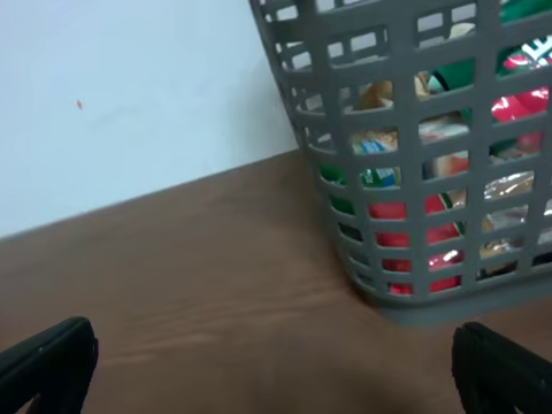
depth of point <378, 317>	0.297 m
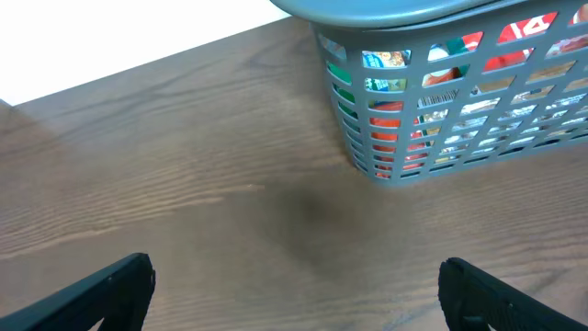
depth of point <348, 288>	0.326 m
